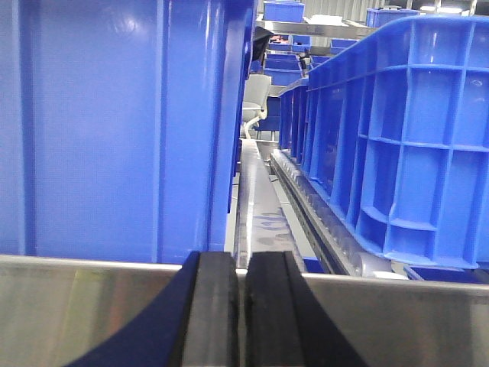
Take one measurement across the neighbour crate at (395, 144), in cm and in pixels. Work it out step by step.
True size ≈ 16.1 cm
Edge pixels: (395, 21), (395, 259)
Size in pixels = 259 - 21 = 238 px
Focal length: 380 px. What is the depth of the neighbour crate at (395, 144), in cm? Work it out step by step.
Distance = focal length × true size / size in pixels = 380 × 16.1 / 238 = 25.7 cm
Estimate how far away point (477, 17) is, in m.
0.219
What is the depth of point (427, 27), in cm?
23.3
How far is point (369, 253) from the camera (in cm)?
28.3
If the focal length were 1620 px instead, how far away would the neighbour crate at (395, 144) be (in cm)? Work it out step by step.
Distance = focal length × true size / size in pixels = 1620 × 16.1 / 238 = 109.6 cm
